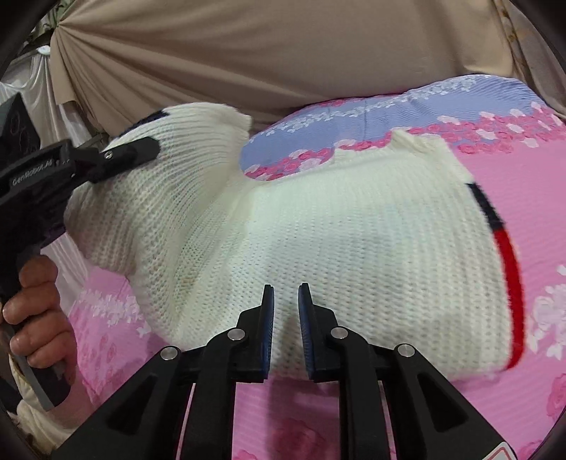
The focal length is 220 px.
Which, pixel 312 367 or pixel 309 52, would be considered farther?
pixel 309 52

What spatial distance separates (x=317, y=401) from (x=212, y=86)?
71.1 centimetres

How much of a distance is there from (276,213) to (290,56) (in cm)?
46.1

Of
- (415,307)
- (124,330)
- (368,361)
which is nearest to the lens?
(368,361)

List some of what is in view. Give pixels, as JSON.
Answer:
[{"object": "white knitted sweater", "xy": [354, 241]}, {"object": "pink flowered bedsheet", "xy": [531, 198]}]

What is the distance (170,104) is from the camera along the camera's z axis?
1.837 ft

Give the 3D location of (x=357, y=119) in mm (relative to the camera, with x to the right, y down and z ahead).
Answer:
(149, -239, 379)

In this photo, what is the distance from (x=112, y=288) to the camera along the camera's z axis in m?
0.389

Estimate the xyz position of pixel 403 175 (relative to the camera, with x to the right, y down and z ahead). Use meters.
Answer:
(0.110, -0.058, 0.176)

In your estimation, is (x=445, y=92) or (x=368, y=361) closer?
(x=368, y=361)

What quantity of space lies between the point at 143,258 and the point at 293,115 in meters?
0.566

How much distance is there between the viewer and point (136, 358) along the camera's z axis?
0.207 meters

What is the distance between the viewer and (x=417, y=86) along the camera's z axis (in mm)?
385

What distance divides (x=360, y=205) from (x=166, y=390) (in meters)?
0.177

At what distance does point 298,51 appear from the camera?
38.5cm

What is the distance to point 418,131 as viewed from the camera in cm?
26.9

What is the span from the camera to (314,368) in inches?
2.59

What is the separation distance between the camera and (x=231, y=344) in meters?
0.072
